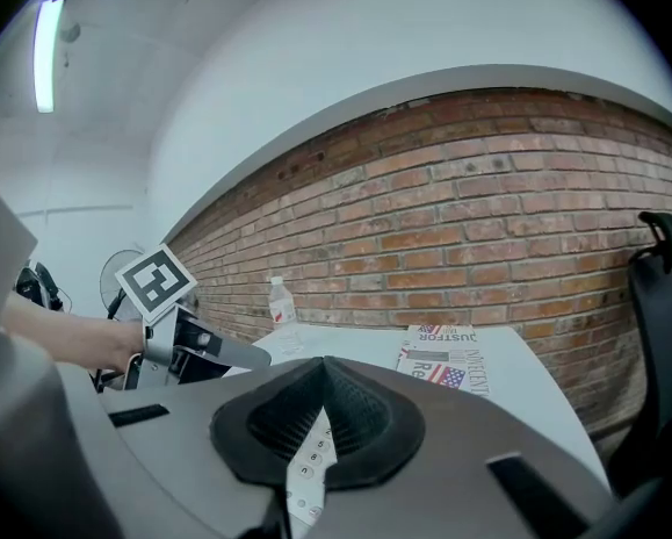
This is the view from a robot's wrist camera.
1. So how far is the point at column 462, row 201 from the point at column 218, row 299 (cm)? Answer in a sentence.
A string stretched from the point at column 462, row 201 to the point at column 218, row 299 would measure 135.7 cm.
2. Estimate the distance between the camera and the point at column 290, row 164. Measure in cm. Answer in a sentence.
The point at column 290, row 164 is at a depth of 63.3 cm.
3. From the camera, how far is the point at column 247, row 337 (cm)? Answer in a sentence.
From where the picture was taken, the point at column 247, row 337 is about 93.2 cm away.
4. What distance separates the point at column 462, row 201 from the camera (cm)? Answer in a sentence.
From where the picture was taken, the point at column 462, row 201 is about 41.2 cm away.
5. what's the real distance the point at column 438, row 152 to the point at column 290, row 164
Measure in cm. Answer in a sentence.
The straight-line distance between the point at column 438, row 152 and the point at column 290, row 164 is 53.0 cm.
6. Report the depth value at the point at column 218, row 299. Measure in cm. Answer in a sentence.
The range from the camera to the point at column 218, row 299 is 103.5 cm.
